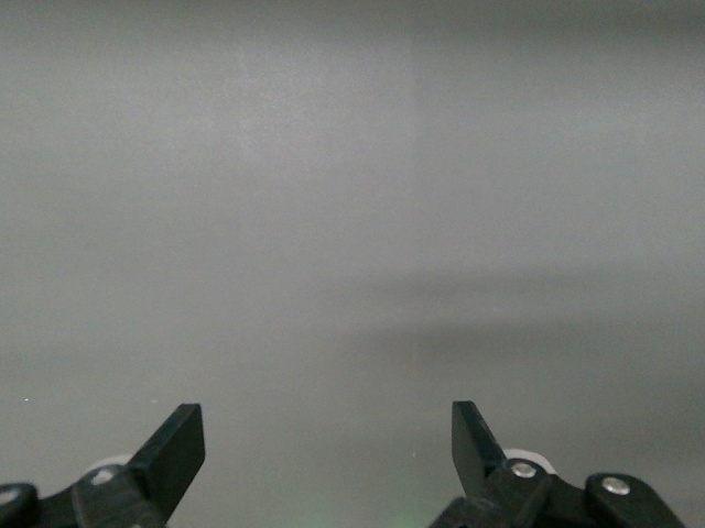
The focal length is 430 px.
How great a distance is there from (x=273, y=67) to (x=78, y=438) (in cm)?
59.9

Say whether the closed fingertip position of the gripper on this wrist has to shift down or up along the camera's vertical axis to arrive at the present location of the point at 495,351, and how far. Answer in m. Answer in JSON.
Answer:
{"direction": "down", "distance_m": 0.053}

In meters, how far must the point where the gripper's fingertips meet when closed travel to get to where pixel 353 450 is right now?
0.51

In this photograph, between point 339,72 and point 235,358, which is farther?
point 235,358

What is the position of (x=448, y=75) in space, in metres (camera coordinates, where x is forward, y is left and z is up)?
(0.522, -0.114, 0.238)

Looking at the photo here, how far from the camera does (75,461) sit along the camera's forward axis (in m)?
0.64

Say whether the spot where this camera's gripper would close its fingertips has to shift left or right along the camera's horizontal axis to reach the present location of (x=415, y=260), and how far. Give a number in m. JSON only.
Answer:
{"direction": "right", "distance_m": 0.090}

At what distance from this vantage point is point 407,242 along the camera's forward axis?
0.56 meters

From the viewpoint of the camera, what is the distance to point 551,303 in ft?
1.90

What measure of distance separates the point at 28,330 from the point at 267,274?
1.152 ft

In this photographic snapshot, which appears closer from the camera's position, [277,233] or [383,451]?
[277,233]

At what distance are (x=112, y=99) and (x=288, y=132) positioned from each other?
8.79 inches

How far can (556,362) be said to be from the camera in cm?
59.8

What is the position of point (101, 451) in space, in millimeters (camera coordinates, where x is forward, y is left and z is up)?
(634, 381, -274)

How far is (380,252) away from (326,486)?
368 mm

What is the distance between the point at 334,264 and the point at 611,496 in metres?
0.49

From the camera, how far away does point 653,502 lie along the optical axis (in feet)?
0.30

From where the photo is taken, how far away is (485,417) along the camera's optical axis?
615 millimetres

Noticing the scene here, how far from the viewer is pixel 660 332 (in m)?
0.59

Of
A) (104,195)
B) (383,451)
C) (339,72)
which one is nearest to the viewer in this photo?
(339,72)

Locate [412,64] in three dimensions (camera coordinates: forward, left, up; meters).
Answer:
(0.520, -0.069, 0.251)

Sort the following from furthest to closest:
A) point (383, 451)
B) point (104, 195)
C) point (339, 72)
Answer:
point (383, 451) > point (104, 195) > point (339, 72)

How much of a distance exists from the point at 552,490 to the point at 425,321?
19.25 inches

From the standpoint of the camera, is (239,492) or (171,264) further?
(239,492)

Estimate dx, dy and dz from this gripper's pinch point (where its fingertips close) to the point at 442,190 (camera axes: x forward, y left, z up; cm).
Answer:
(38.7, -12.2, 16.3)

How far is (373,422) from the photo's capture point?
61.9 cm

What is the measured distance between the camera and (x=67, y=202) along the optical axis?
0.56 m
